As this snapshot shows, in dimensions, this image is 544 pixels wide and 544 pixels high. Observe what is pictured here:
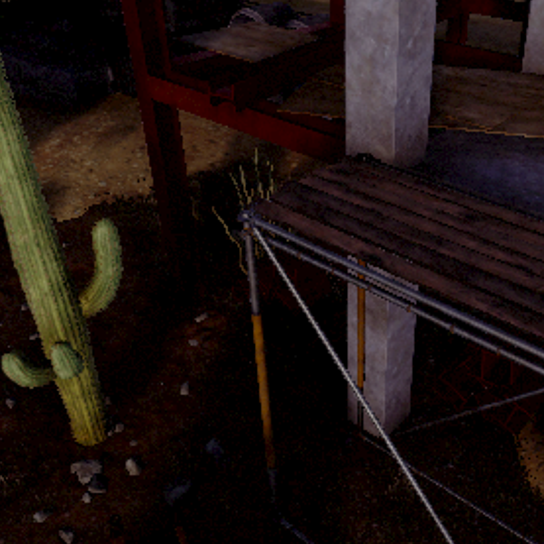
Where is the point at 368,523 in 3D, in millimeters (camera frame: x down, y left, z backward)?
(2845, -1155, -7289)

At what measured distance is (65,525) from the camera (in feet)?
25.8

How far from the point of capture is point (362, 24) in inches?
219

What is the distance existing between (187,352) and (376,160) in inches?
203

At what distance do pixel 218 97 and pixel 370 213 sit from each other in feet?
10.8

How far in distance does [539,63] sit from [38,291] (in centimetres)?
707

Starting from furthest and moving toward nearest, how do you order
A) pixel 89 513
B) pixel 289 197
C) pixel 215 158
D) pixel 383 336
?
1. pixel 215 158
2. pixel 89 513
3. pixel 383 336
4. pixel 289 197

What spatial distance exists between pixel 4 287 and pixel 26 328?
1.40 meters

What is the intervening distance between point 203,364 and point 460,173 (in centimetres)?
521

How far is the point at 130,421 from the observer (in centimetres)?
898

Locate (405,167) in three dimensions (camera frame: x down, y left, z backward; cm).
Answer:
(-107, -138, -620)

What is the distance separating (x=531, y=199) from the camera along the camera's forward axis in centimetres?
558

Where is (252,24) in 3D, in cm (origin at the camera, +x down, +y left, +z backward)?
(-424, 27, -1072)

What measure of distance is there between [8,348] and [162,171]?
3.59 m

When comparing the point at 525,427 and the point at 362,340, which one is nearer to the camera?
the point at 362,340

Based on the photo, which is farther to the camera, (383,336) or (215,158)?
(215,158)

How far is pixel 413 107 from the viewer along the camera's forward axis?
5.90m

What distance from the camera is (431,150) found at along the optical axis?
6622 millimetres

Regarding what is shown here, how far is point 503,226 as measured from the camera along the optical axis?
4.76 m

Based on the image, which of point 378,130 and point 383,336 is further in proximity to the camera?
point 383,336

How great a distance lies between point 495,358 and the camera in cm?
758

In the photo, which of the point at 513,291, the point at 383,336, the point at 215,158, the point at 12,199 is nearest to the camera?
the point at 513,291

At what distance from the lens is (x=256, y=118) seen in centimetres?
743
